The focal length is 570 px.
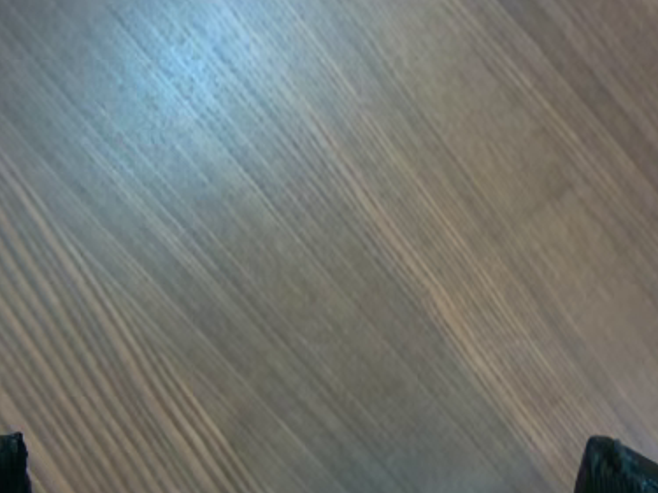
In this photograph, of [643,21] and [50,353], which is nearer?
[50,353]

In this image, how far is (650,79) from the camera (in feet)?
1.006

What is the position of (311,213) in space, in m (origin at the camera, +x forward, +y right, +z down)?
(0.289, -0.009, -0.017)

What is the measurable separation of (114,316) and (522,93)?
23.6 cm

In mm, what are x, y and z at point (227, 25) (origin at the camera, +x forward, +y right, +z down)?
(285, -51, -110)

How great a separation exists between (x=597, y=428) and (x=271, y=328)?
0.595 feet

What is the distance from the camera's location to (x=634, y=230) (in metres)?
0.305

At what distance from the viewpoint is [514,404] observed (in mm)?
299

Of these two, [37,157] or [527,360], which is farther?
[527,360]

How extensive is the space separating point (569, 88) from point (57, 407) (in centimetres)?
30.8

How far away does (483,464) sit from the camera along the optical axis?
29.8 cm

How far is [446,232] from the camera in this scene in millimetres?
295

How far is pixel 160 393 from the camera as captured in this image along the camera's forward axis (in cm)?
28.1

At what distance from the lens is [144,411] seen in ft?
0.921

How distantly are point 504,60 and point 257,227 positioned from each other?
153 mm

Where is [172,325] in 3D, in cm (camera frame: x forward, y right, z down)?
(28.2, -7.8, 4.0)

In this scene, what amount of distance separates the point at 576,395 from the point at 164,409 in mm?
215

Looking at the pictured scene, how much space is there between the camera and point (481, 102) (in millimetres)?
297

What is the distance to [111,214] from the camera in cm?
27.9

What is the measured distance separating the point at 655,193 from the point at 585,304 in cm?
6.9

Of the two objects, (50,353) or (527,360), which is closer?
(50,353)
